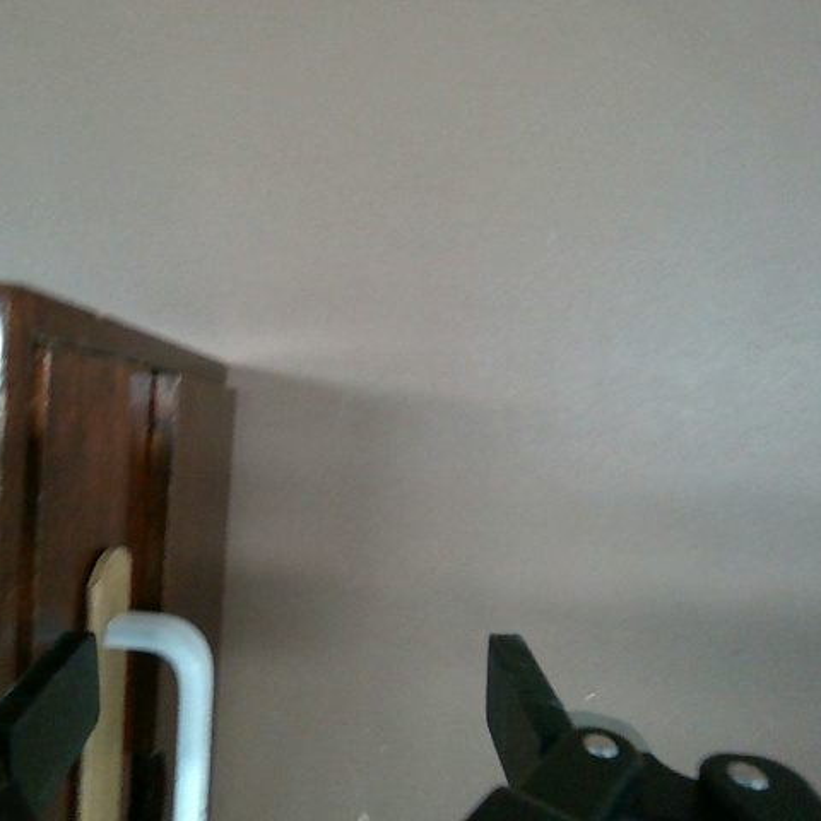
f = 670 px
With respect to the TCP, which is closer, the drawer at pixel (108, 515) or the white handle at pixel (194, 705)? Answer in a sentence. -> Relative to the fingertips, the closer of the drawer at pixel (108, 515) and the white handle at pixel (194, 705) is the white handle.
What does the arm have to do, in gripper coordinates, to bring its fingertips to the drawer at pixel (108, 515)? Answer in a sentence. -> In gripper coordinates, the offset from the fingertips to the drawer at pixel (108, 515) is 5.8 cm to the left, 2.9 cm up and 4.0 cm forward.
